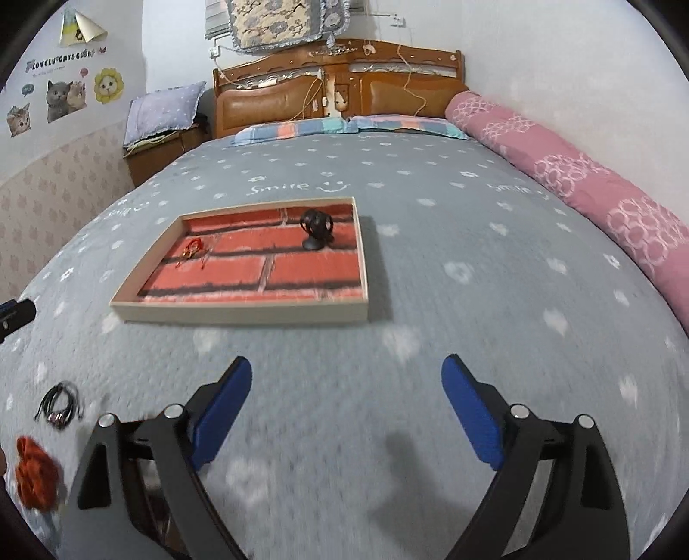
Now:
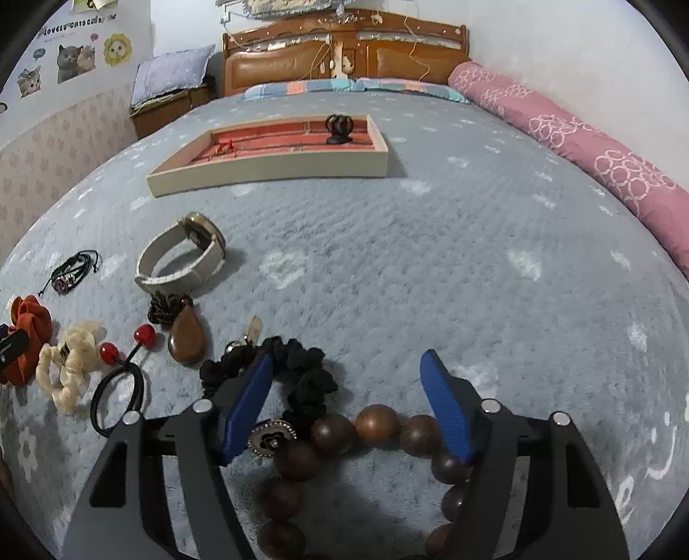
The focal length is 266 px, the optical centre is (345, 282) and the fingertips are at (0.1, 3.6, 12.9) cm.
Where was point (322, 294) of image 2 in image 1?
[285, 517]
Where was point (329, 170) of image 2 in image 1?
[299, 318]
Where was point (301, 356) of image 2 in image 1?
out of view
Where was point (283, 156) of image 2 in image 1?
[246, 304]
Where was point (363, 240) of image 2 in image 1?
[329, 449]
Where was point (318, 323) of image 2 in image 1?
[282, 545]
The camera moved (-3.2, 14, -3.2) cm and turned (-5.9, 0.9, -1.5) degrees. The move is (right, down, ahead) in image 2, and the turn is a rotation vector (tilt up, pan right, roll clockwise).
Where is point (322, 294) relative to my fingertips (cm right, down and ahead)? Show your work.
Match in image 1: (285, 517)
Lens distortion: too large to triangulate
Depth ~ 17.1 cm
Right of the camera = (x - centre x) * depth / focal length = (322 - 345) * 17.1 / 266 = -1.5 cm
Down from the camera = (y - centre y) * depth / focal length = (294 - 282) * 17.1 / 266 = 0.8 cm
Offset = (right, down, depth) - fingertips = (-1.5, 0.8, 17.1) - (0.1, 3.6, 12.9) = (-1.6, -2.8, 4.2) cm
Between the fingers? no
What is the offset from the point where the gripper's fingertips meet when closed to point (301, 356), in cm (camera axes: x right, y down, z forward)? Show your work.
Match in image 1: out of view, so can't triangulate
Depth ~ 12.0 cm
Right of the camera ~ -2.1 cm
Down from the camera ~ 3.5 cm
Offset = (right, down, depth) - fingertips = (-2.1, 3.5, 12.0) - (0.1, 3.6, 12.9) = (-2.2, -0.1, -0.9) cm
Between the fingers? maybe
